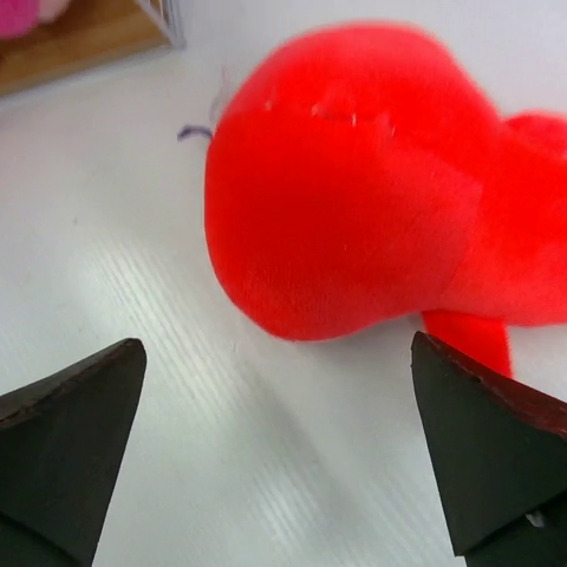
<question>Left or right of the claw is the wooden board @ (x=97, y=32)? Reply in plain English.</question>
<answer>For alignment with the wooden board, the direction of travel is left.</answer>
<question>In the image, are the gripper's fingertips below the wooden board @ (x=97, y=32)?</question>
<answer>Yes.</answer>
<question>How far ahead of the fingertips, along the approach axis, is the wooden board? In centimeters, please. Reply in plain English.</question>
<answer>Ignoring sideways offset, the wooden board is ahead of the fingertips along the gripper's pointing direction by 19.4 centimeters.</answer>
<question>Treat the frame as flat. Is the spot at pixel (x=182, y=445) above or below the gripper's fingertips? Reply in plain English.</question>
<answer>The spot at pixel (x=182, y=445) appears below the gripper's fingertips in the frame.</answer>
